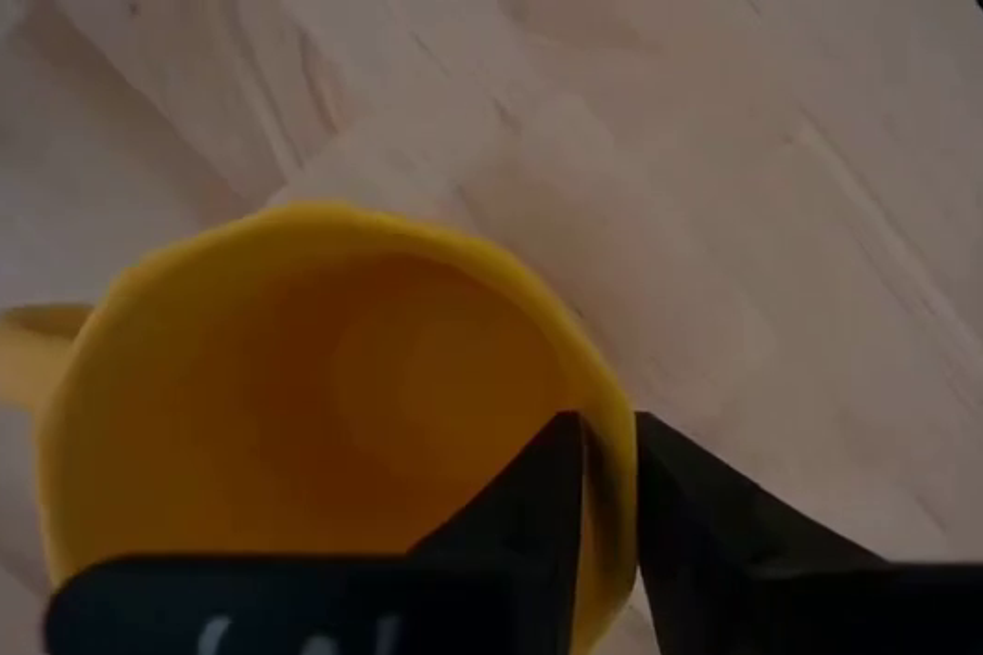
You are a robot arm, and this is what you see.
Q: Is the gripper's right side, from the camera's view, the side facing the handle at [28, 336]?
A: no
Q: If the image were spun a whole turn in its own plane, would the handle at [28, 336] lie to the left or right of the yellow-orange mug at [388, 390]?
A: left
